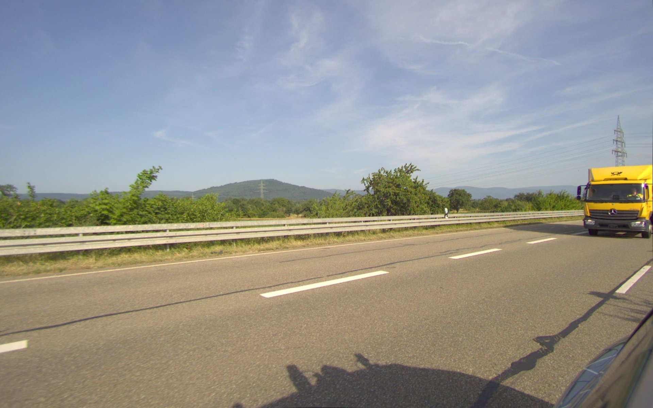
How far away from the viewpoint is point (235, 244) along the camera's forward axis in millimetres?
10462

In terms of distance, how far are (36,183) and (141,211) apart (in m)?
3.67

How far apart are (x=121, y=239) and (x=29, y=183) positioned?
20.2ft

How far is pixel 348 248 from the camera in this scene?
10776mm

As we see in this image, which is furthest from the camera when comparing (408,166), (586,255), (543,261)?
(408,166)

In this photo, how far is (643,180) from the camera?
1498 cm

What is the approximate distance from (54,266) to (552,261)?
463 inches

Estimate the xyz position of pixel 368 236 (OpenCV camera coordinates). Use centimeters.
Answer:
(187, 143, 1376)

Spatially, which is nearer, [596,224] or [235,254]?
[235,254]

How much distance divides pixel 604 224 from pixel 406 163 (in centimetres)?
2368

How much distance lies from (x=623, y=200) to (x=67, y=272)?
67.8ft

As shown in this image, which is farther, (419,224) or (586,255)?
(419,224)

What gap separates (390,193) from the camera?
114 ft

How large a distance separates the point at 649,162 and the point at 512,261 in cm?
1312

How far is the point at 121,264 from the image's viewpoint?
7957mm

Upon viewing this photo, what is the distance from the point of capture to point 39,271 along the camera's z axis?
7020 mm

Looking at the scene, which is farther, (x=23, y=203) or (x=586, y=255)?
(x=23, y=203)

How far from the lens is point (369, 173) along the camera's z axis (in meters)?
38.4

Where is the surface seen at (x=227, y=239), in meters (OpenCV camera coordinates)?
(-3.06, 1.21, 10.83)

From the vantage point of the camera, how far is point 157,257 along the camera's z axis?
8649mm

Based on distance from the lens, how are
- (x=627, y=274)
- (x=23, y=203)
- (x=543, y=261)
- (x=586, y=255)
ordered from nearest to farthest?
(x=627, y=274) → (x=543, y=261) → (x=586, y=255) → (x=23, y=203)

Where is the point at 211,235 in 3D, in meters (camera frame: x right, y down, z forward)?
(-3.25, 1.01, 9.94)

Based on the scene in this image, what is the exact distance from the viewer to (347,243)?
11966mm
